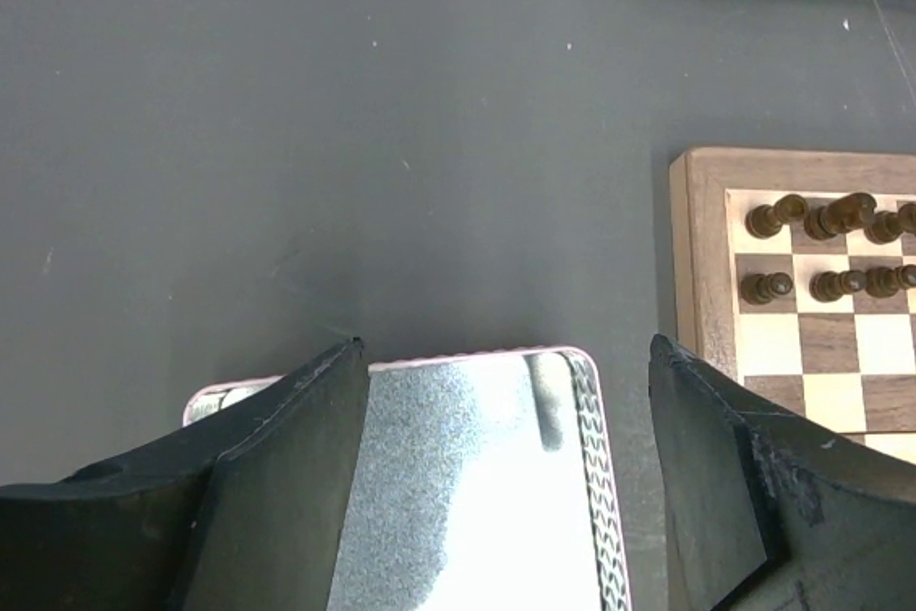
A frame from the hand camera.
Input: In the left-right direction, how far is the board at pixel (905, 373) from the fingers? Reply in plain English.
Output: Looks like 20.0 cm to the right.
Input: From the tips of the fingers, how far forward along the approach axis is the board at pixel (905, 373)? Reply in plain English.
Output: Around 8.4 cm forward.
